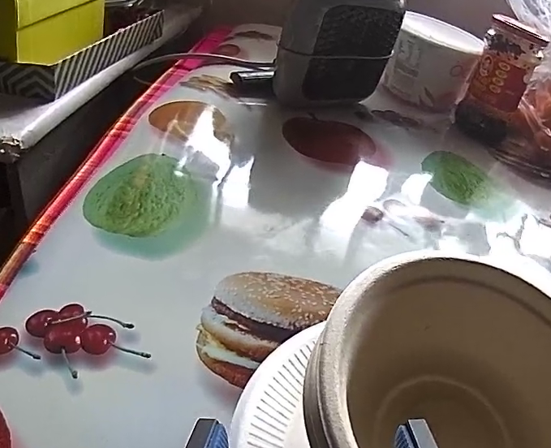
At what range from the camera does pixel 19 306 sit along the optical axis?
23.9cm

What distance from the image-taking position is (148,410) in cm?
20.7

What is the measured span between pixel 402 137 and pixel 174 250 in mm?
266

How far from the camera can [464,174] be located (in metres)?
0.426

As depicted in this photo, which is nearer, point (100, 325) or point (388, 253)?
point (100, 325)

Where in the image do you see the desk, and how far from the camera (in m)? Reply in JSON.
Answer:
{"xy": [116, 411], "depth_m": 0.204}

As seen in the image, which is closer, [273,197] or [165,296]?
[165,296]

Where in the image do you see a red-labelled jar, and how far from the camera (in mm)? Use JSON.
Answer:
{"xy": [501, 75], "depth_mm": 458}

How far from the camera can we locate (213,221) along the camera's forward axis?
31.6cm

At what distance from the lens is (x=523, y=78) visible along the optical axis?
457mm

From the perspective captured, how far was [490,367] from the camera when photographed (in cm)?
19.5

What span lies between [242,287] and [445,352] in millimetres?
121

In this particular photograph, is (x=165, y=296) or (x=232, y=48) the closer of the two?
(x=165, y=296)

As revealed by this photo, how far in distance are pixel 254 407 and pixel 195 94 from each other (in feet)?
1.102

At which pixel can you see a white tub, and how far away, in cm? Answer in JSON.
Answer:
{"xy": [432, 62], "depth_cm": 50.0}

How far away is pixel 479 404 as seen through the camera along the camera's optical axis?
19.3 cm

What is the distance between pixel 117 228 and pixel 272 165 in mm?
133

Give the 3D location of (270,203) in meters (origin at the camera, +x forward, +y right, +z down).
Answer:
(0.340, -0.003, -0.014)

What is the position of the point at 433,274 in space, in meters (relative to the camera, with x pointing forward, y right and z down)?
(0.188, 0.062, 0.019)

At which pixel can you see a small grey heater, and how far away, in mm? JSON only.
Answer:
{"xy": [339, 34], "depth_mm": 412}

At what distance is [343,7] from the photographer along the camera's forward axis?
39.3 centimetres
